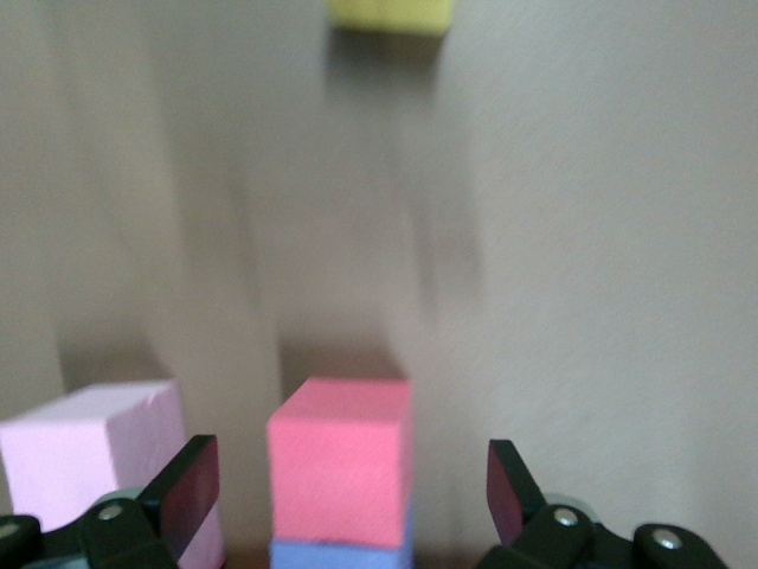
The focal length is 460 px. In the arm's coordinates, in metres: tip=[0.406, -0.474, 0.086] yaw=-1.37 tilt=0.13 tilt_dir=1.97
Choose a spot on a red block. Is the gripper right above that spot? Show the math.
Red block: at (341, 456)
Where the gripper would land: (364, 437)
Gap right in the picture: about -0.009 m
Gap up in the picture: about -0.008 m
Picture right, in the arm's axes = (cos(yaw), sin(yaw)) = (cos(-1.37), sin(-1.37)) = (0.199, -0.980)
Picture up, in the arm's axes = (-sin(yaw), cos(yaw)) = (0.980, 0.199)
Move = gap right * picture right + gap up * picture up = -0.009 * (0.199, -0.980) + (-0.008) * (0.980, 0.199) = (-0.010, 0.007) m
Target = tip + move = (0.406, -0.474) + (-0.010, 0.007) = (0.396, -0.467) m
Length of the move = sqrt((-0.010)^2 + 0.007^2) = 0.012 m
Lined up (within 0.02 m)? 0.012 < 0.02, so yes
